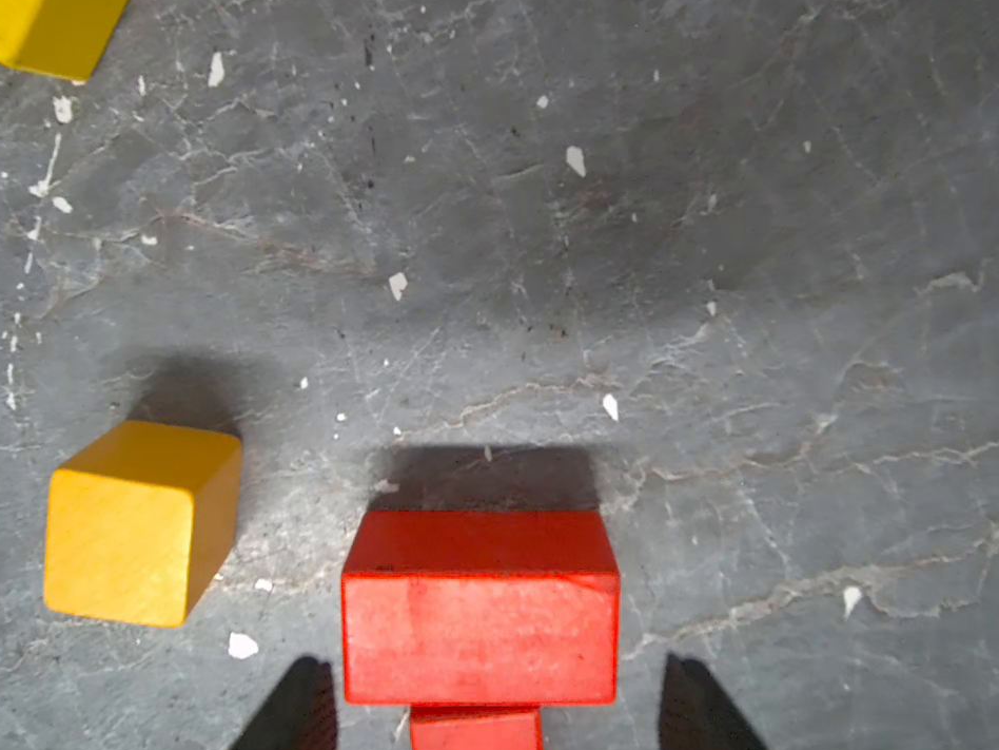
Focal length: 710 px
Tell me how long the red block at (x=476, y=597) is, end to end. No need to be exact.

Estimated 2 in.

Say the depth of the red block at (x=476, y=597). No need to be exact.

6 in from the camera.

